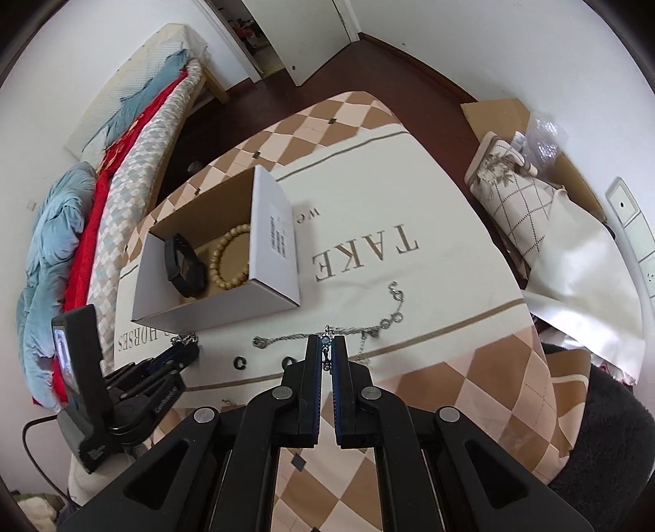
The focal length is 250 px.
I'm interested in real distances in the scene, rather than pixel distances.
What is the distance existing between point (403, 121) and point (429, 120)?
10.8 cm

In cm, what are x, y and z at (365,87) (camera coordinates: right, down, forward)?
(20.4, -98.0, 101.9)

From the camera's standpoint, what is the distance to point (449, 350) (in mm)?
170

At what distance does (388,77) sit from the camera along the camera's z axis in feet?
3.30

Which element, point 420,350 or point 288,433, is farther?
point 420,350

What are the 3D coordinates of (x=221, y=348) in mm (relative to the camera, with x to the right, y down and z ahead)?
(-109, 74, 241)

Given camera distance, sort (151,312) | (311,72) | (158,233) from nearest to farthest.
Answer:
(151,312) < (158,233) < (311,72)

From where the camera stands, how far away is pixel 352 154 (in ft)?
0.88

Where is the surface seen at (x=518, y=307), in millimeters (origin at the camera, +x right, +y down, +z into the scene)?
(154, 24, 159)

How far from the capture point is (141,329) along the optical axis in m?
0.31

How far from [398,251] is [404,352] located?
0.09 metres

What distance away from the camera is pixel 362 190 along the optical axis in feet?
0.81

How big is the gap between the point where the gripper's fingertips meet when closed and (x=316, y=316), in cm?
8.9

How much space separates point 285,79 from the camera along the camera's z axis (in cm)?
136.5

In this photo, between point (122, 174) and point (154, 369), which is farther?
point (122, 174)

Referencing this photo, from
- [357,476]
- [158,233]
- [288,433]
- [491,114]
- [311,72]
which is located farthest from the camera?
[311,72]

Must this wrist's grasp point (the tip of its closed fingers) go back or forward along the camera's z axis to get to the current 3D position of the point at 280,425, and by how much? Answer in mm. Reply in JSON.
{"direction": "back", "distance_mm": 66}

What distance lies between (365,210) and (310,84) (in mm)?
1497

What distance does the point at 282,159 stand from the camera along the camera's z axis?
12.12 inches

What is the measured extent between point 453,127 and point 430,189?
33.04 inches

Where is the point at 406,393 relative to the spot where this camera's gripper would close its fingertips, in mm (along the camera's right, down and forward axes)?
(60, 51, 42)

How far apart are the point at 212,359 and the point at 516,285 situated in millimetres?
300

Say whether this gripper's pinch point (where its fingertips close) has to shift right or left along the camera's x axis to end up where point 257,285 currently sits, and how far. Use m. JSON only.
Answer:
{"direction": "left", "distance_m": 0.048}

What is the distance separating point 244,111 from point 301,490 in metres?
1.86

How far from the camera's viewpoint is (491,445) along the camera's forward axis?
1.75 inches

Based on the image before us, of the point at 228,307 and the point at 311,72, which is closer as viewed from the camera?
the point at 228,307

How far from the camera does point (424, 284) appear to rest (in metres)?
0.19
